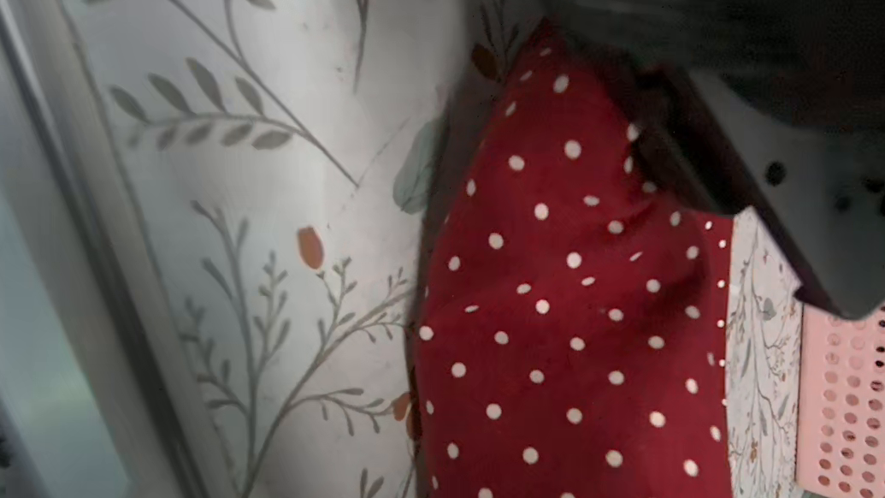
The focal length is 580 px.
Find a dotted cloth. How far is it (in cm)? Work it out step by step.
Location: (573, 310)
Endpoints: (424, 447), (723, 435)
Size in pixels = sqrt((723 - 424)^2 + (447 - 435)^2) = 299 px
True size ≈ 6.7 cm
Distance from the camera = focal length * true size / size in pixels = 580 * 6.7 / 299 = 13.0 cm
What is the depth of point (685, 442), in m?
0.121
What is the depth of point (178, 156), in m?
0.101
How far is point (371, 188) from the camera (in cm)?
13.3
